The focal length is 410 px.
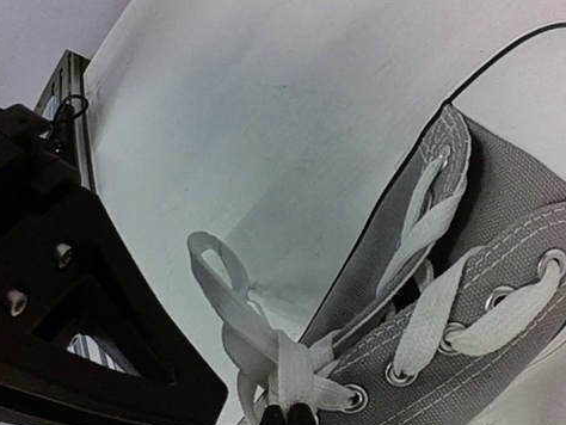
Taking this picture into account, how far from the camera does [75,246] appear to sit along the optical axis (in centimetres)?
10.7

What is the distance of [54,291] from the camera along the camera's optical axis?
0.313ft

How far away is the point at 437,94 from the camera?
172 mm

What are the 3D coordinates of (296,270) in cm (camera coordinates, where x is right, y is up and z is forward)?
(0.7, -2.9, 20.3)

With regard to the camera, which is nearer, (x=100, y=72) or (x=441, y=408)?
(x=441, y=408)

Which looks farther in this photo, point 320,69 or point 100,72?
point 100,72

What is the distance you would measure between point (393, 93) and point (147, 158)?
0.708ft

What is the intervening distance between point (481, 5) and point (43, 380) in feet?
0.721

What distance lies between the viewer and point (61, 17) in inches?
18.12

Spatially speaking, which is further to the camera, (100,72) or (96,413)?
(100,72)

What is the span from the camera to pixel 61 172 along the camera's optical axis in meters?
0.113

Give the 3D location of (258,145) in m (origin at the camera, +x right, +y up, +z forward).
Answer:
(-0.014, 0.040, 0.241)

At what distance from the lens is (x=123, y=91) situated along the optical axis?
39.5cm

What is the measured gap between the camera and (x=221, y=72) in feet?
0.927

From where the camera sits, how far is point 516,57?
0.489 feet

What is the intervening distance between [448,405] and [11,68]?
64.1cm

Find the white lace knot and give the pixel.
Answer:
(301,371)

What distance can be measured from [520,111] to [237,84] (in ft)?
0.599
